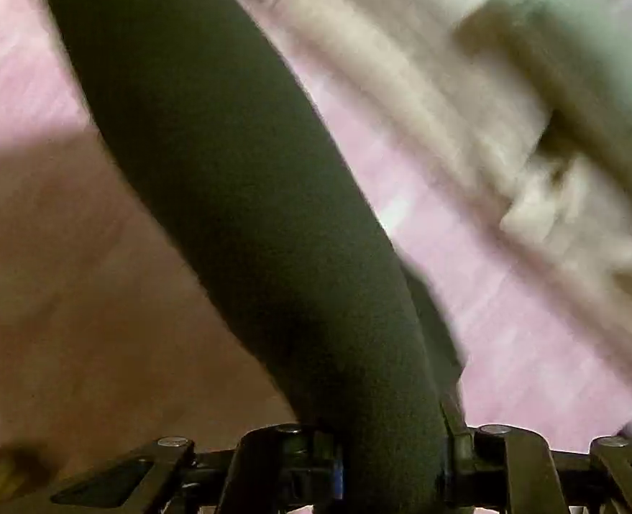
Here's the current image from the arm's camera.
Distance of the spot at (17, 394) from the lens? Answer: 28.1 centimetres or so.
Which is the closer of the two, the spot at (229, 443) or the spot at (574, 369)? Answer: Going with the spot at (229, 443).
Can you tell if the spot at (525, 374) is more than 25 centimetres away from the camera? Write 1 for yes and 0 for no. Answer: 1
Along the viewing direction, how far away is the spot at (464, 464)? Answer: Maybe 9.2 centimetres.
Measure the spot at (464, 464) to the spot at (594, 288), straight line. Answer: 62.6 centimetres
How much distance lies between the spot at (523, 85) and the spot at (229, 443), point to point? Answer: About 52.7 centimetres, straight-line.
